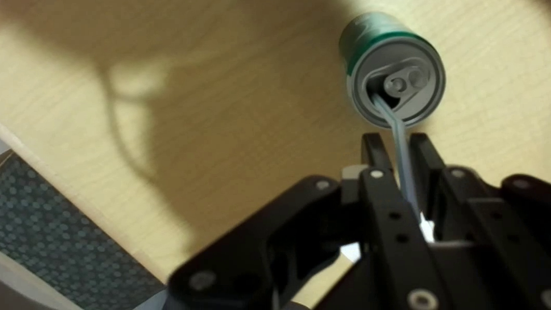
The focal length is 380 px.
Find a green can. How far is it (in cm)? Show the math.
Position in the image: (393, 66)
Opposite edges: (346, 78), (441, 60)
Apparent size = √((441 − 346)² + (78 − 60)²) = 97 px
Physical size ≈ 5.3 cm
Distance from the camera = focal length × physical size / apparent size = 380 × 5.3 / 97 = 20.8 cm
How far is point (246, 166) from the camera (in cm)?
34.6
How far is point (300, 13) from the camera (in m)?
0.298
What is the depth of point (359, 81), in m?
0.214
